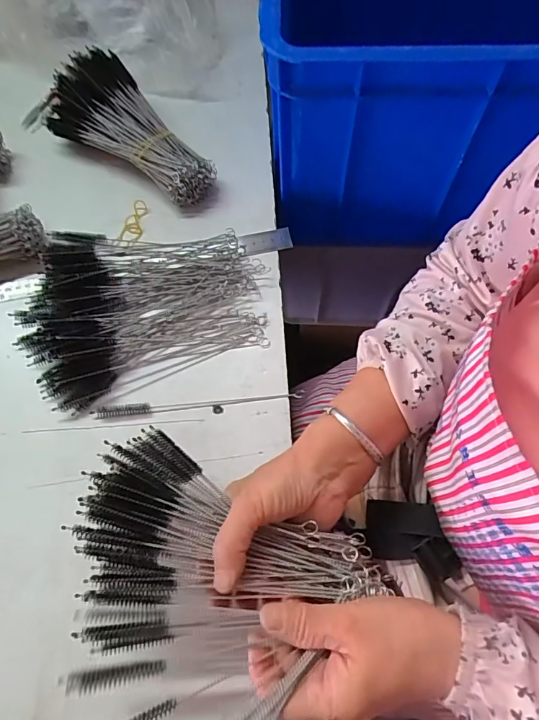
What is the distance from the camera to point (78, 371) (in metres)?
0.41

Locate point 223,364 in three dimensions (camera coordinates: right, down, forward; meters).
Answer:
(-0.045, 0.005, 0.428)

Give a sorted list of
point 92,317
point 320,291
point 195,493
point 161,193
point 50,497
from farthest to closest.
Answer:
point 320,291
point 161,193
point 92,317
point 50,497
point 195,493

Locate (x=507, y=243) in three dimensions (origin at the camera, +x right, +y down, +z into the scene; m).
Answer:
(0.154, -0.075, 0.288)

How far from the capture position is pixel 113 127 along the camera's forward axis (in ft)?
1.62

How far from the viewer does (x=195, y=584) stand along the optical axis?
0.964 ft

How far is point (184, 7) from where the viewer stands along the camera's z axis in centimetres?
52.7

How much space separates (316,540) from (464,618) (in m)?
0.10

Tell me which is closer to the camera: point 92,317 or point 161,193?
point 92,317

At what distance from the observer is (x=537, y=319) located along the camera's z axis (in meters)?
0.23

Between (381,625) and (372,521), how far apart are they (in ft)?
0.34

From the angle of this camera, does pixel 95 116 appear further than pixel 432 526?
Yes

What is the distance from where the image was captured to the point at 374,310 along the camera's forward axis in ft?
2.48

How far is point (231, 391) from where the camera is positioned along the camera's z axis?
1.366 feet

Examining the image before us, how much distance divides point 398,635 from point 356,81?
39.9 cm

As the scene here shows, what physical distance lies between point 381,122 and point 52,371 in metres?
0.38

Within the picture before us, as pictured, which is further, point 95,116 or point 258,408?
point 95,116

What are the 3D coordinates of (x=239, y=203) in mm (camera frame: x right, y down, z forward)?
(-34, -178, 504)

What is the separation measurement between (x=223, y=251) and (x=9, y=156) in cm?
29.6

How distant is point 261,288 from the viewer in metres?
0.46

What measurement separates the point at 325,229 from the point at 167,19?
31.1 cm

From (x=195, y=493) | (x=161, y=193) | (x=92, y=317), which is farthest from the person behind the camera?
(x=161, y=193)

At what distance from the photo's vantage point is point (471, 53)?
33.8cm
